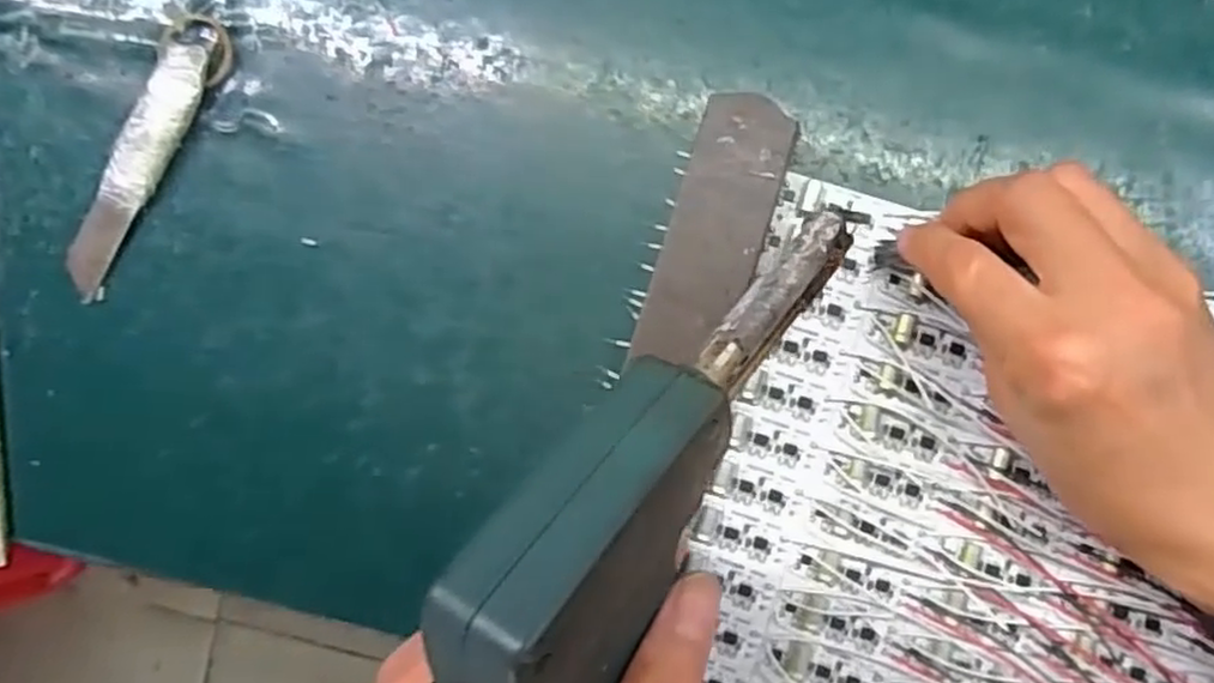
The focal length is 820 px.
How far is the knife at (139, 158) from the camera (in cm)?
31.9
